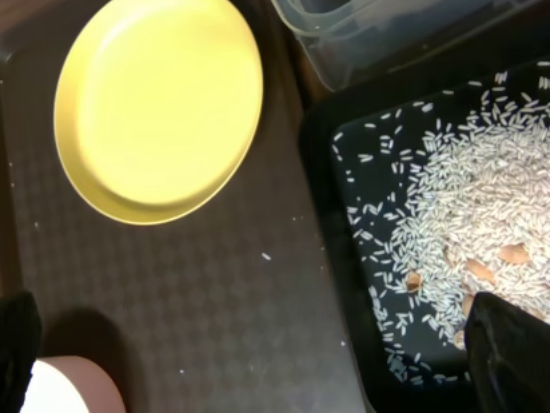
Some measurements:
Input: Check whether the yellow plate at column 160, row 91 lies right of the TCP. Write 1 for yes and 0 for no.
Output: 0
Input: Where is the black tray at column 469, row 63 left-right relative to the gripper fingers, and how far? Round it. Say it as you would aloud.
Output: thirteen centimetres right
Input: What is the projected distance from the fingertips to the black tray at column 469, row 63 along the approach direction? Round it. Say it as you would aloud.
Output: nineteen centimetres
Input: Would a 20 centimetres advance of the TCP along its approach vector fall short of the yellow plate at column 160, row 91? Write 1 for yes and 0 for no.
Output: 1
